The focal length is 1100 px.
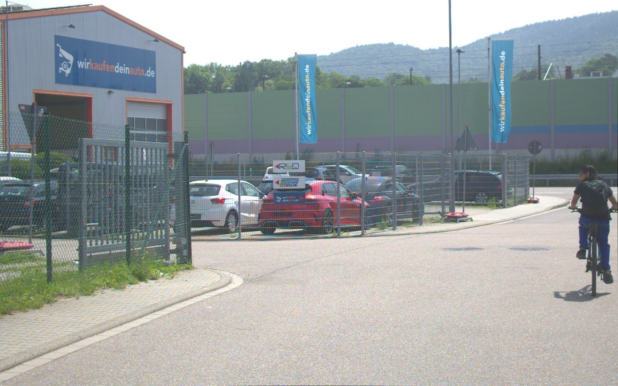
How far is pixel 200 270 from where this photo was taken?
654 inches

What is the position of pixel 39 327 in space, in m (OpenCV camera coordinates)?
(-2.45, 1.26, 10.10)

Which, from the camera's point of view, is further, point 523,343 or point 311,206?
point 311,206

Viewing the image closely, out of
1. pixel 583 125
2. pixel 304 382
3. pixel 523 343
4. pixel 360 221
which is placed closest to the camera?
pixel 304 382

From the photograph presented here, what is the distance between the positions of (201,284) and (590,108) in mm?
61645

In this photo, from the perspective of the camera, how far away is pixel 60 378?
7934mm

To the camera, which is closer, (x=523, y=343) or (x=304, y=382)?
(x=304, y=382)

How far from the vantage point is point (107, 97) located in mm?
49883

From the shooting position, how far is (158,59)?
53.6 metres

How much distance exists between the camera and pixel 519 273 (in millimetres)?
16292

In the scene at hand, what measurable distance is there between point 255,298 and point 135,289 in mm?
1568

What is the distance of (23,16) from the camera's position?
44.6m

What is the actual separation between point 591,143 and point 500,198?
30703 mm

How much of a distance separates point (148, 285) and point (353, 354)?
520cm

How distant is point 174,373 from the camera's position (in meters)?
8.18

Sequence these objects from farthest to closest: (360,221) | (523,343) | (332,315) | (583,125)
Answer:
(583,125), (360,221), (332,315), (523,343)

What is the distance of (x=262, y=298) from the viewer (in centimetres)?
1301

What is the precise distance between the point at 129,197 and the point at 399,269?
4.25 m

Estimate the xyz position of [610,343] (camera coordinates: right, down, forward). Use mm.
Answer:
(2748, 1386, 9980)

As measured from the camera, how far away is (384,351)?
928cm

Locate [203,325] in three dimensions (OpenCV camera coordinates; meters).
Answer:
(-1.00, 1.31, 10.71)

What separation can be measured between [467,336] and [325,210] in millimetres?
17706

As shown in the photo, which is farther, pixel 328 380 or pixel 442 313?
pixel 442 313
